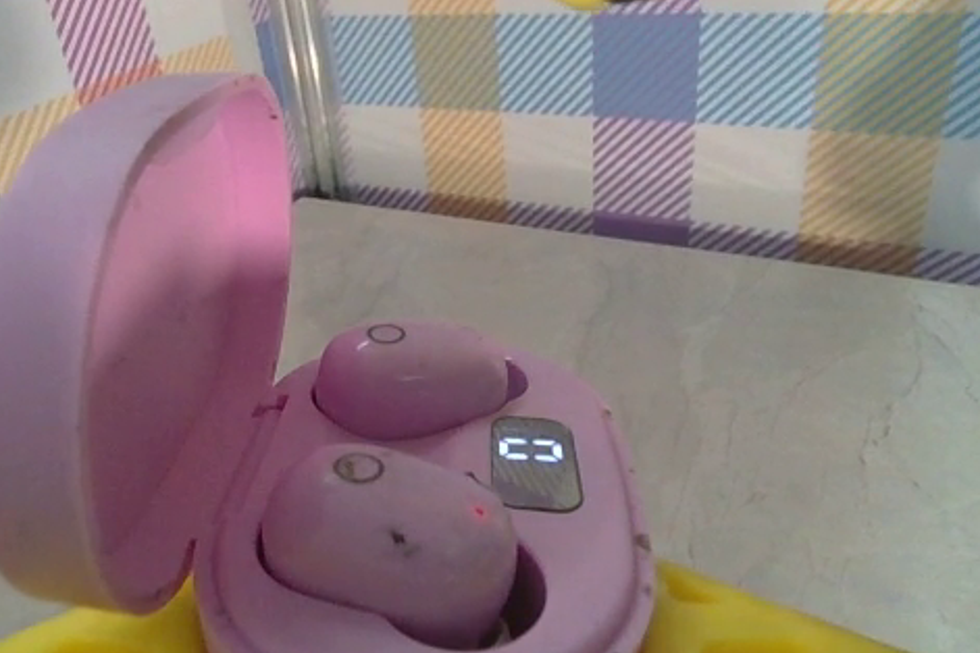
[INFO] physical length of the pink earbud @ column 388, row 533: 2.0 cm
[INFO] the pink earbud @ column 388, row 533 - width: 1.3 cm
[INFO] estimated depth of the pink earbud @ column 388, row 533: 6.2 cm
